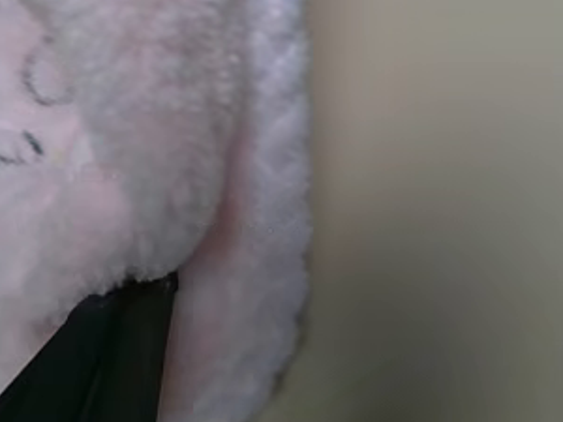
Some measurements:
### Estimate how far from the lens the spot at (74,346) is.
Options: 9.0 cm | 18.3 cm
9.0 cm

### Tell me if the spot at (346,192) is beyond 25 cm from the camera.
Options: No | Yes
No

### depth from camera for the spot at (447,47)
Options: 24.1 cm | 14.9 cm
14.9 cm

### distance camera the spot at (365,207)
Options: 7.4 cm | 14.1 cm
14.1 cm

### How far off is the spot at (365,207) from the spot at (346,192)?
0.5 cm.

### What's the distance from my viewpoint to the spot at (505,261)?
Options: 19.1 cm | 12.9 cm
12.9 cm

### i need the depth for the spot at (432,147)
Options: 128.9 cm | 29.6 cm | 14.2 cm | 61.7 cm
14.2 cm

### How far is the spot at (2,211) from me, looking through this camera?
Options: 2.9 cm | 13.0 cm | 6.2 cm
13.0 cm

